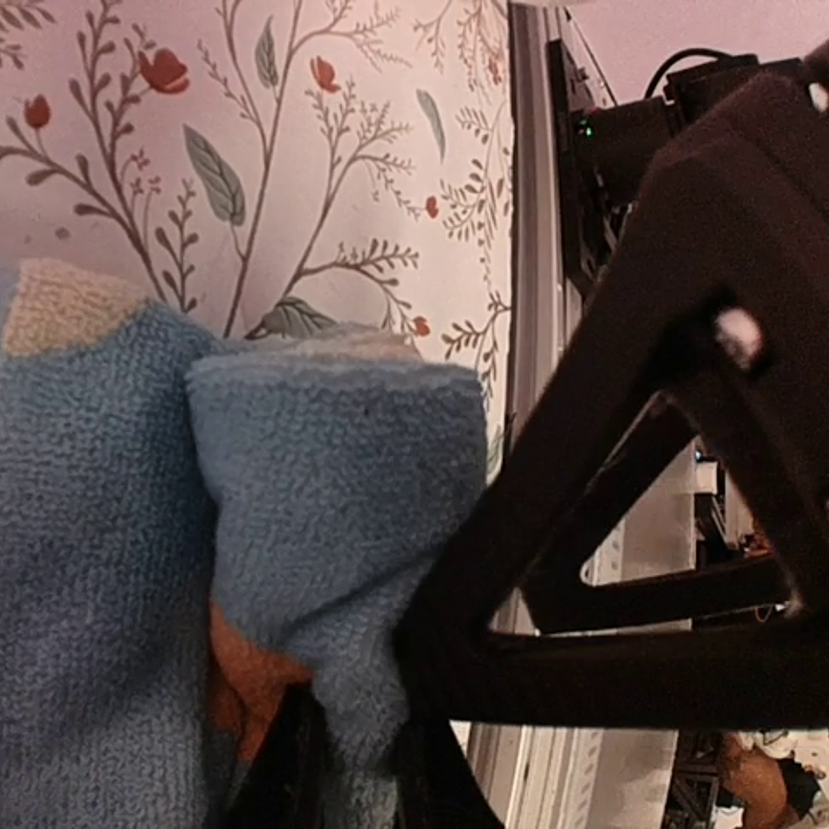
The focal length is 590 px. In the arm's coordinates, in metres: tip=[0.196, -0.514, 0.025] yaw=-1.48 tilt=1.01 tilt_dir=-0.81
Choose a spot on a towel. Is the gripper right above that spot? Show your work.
Towel: at (133, 522)
Going straight down, the gripper lands at: (257, 670)
Error right in the picture: about -0.029 m
Error up in the picture: about 0.032 m
Picture right, in the arm's axes = (cos(yaw), sin(yaw)) = (cos(-1.48), sin(-1.48)) = (0.091, -0.996)
Picture up, in the arm's axes = (-sin(yaw), cos(yaw)) = (0.996, 0.091)
Move = error right * picture right + error up * picture up = -0.029 * (0.091, -0.996) + 0.032 * (0.996, 0.091) = (0.029, 0.032) m
New position = tip + move = (0.196, -0.514) + (0.029, 0.032) = (0.225, -0.482) m
Length of the move = sqrt(0.029^2 + 0.032^2) = 0.043 m
Lined up (within 0.02 m)? 0.043 >= 0.02, so no
